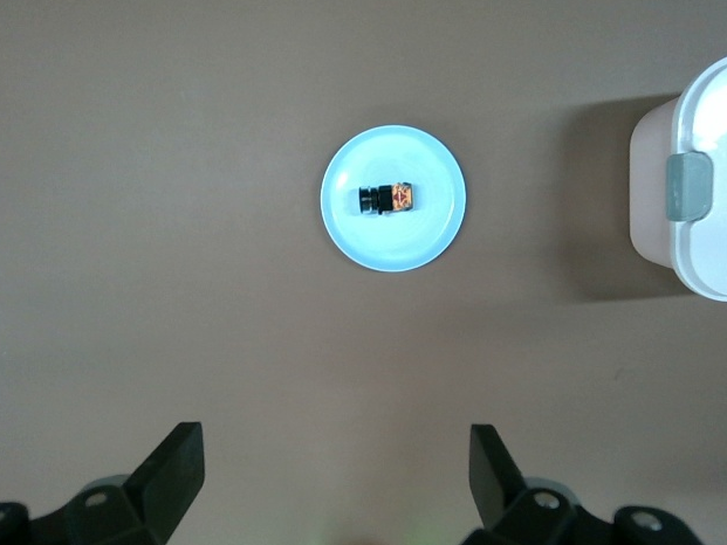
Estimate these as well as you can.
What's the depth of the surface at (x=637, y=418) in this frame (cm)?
Roughly 63.0 centimeters
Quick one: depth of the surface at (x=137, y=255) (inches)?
Roughly 24.6 inches
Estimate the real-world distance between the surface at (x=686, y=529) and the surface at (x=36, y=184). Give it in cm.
Roughly 75.2 centimeters
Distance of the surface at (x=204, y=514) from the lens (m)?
Roughly 0.684 meters
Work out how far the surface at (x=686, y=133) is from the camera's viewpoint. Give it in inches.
Roughly 16.9 inches
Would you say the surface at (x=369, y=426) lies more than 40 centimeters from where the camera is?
Yes
